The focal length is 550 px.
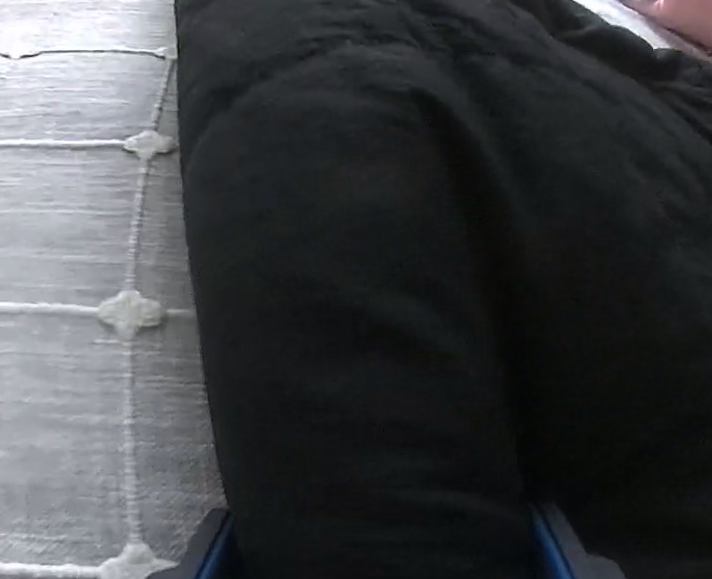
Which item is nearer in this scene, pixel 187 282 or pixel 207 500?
pixel 207 500

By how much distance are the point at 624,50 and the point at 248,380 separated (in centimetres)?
25.5

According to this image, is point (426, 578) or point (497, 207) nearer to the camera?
point (426, 578)

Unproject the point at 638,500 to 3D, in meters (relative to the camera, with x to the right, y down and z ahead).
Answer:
(0.066, 0.047, 0.108)

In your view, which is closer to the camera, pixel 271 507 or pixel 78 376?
pixel 271 507

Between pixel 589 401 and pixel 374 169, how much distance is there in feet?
0.217

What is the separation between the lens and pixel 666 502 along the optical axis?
10.7 centimetres

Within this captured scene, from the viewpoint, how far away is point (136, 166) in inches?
6.57

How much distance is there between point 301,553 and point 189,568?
0.021 meters

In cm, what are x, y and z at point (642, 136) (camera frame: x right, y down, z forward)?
(8.4, -4.9, 14.3)

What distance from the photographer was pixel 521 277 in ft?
0.355

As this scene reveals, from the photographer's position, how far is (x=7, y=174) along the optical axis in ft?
0.489

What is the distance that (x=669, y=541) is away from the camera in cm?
10.5

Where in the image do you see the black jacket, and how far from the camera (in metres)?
(442, 268), 0.099 metres

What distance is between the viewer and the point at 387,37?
12.2 cm

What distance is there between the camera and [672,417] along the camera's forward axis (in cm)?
11.1

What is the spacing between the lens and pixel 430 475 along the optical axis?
86mm

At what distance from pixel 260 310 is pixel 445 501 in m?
0.046
